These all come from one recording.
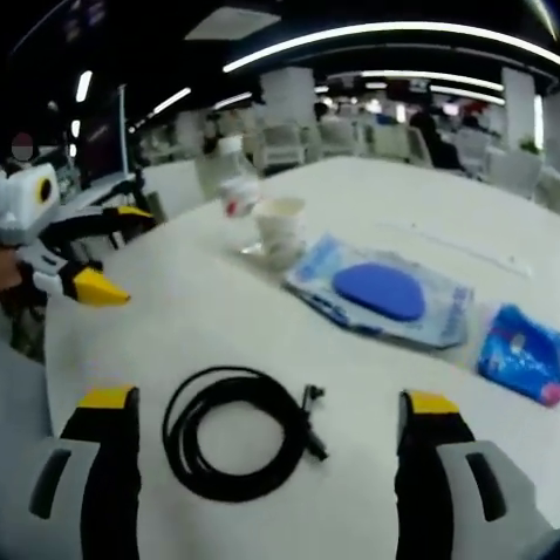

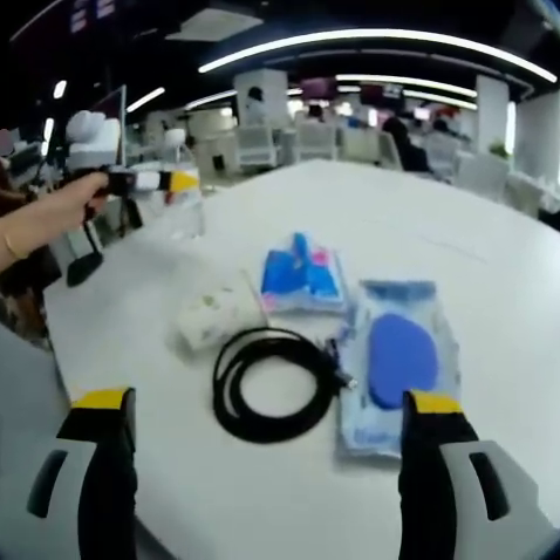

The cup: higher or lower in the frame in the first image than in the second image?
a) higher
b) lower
a)
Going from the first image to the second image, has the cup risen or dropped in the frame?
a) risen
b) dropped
b)
